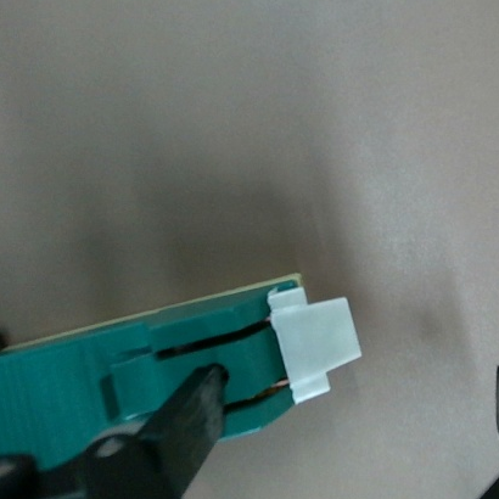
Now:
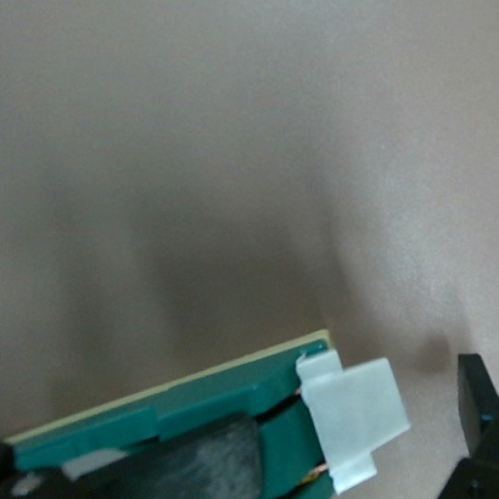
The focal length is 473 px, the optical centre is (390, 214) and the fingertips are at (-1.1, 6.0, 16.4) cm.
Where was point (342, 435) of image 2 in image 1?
[302, 356]
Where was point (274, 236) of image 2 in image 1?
[259, 190]
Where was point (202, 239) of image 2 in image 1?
[195, 188]
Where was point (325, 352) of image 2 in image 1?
[294, 288]
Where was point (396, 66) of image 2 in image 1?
[377, 47]
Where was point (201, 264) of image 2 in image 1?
[193, 211]
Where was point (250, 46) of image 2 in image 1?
[247, 19]
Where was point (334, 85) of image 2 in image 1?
[321, 59]
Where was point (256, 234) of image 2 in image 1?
[242, 187]
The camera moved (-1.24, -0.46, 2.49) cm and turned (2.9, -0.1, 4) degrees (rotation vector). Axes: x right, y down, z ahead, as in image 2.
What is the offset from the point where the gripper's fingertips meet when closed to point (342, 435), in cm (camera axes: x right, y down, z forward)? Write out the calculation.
Match in image 1: (302, 356)
Lens distortion: small
Corrected for the turn = (302, 356) rotated by (-2.9, 0.1, -4) degrees = (312, 388)
Parallax in y = 388 - 435 = -47 px
Pixels from centre = 388 - 214 = 174 px
Depth = (focal length × move down - pixels from centre × move ahead) / parallax = (473 × (-0.46) - 174 × 2.49) / (-47) = (-217.58 - 433.26) / (-47) = -650.84 / (-47) = 13.8 cm
Right of the camera = (x - centre x) × depth / focal length = (342 - 390) × 13.8 / 473 = -1.4 cm
Down from the camera = (y - centre y) × depth / focal length = (435 - 214) × 13.8 / 473 = 6.4 cm
From the fingertips = (right, down, depth) - fingertips = (-1.4, 6.4, 13.8) - (-1.1, 6.0, 16.4) = (-0.3, 0.4, -2.6) cm
Between the fingers? maybe
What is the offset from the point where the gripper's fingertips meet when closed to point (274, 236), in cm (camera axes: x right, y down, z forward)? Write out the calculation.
Match in image 1: (259, 190)
Lens distortion: small
Corrected for the turn = (259, 190) rotated by (-2.9, 0.1, -4) degrees = (259, 223)
Parallax in x = 259 - 274 = -15 px
Pixels from centre = 259 - 390 = -131 px
Depth = (focal length × move right - pixels from centre × move ahead) / parallax = (473 × (-1.24) - (-131) × 2.49) / (-15) = (-586.52 - (-326.19)) / (-15) = -260.33 / (-15) = 17.4 cm
Right of the camera = (x - centre x) × depth / focal length = (274 - 390) × 17.4 / 473 = -4.3 cm
Down from the camera = (y - centre y) × depth / focal length = (236 - 214) × 17.4 / 473 = 0.8 cm
From the fingertips = (right, down, depth) - fingertips = (-4.3, 0.8, 17.4) - (-1.1, 6.0, 16.4) = (-3.2, -5.2, 1.0) cm
Between the fingers? no
